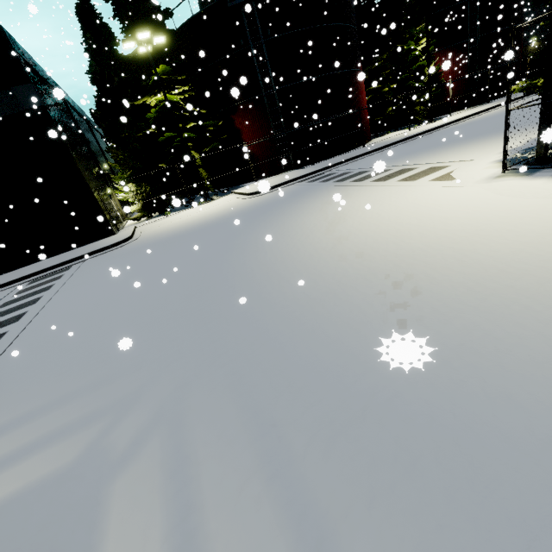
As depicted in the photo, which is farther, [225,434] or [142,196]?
[142,196]

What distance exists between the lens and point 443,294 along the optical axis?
3.76 meters

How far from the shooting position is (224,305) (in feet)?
17.3

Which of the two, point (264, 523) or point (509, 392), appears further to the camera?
point (509, 392)

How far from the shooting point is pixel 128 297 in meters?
7.31

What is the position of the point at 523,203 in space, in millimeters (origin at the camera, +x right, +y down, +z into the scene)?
(5005, -1476, 5590)

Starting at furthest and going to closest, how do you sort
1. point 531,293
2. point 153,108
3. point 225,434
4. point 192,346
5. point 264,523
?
point 153,108
point 192,346
point 531,293
point 225,434
point 264,523

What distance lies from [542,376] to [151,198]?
22653 mm

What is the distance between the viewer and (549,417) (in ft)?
6.93

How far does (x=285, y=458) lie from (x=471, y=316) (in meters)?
2.62

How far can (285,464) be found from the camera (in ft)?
7.75

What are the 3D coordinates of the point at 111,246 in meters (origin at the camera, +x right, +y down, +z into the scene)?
(-8.76, -1.59, 14.71)

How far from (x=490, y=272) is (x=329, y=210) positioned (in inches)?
232

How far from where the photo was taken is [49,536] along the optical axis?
2.39m

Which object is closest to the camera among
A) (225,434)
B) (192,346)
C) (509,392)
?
(509,392)

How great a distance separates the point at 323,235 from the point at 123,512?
6.27 metres

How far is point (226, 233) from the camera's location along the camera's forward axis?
1061 cm

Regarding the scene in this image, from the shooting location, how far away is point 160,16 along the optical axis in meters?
6.32

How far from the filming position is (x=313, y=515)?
1996 millimetres

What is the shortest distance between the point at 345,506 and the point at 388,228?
5670mm

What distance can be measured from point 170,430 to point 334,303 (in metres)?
2.76

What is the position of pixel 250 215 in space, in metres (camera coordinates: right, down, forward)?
(-1.14, -2.73, 12.41)
